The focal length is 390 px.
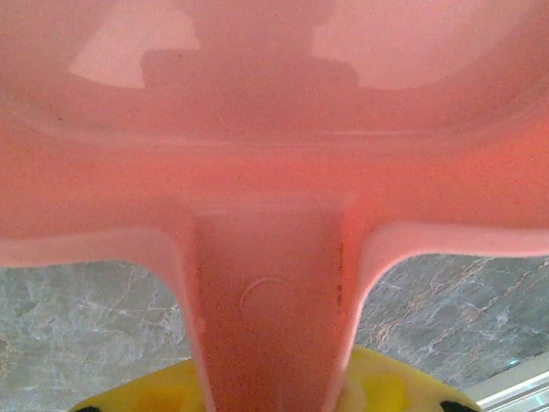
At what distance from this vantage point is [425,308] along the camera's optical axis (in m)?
0.15

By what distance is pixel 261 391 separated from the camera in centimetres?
6.7

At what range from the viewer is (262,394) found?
0.07 m

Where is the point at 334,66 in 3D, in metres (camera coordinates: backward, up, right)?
(-0.076, 0.027, 0.012)

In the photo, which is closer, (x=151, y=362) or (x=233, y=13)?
(x=233, y=13)

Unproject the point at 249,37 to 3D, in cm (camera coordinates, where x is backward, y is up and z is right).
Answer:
(-7.3, 3.2, -0.5)

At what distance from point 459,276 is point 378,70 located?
3.69 inches

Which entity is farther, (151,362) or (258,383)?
(151,362)

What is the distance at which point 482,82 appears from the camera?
0.259ft

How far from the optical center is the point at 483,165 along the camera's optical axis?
6.9 cm

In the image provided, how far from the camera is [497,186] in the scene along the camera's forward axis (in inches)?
2.50

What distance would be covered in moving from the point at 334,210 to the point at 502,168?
3.2 centimetres

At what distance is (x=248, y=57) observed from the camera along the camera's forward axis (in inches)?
2.93

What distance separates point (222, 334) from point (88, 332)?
3.79 inches

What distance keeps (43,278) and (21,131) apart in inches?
2.34

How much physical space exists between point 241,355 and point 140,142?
0.05m

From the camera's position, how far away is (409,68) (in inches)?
3.07

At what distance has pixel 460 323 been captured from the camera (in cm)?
16.0

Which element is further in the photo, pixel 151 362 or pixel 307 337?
pixel 151 362

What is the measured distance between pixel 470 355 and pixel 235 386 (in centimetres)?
15.5

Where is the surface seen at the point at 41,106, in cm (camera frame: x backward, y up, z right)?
(-7.6, 2.0, -4.7)
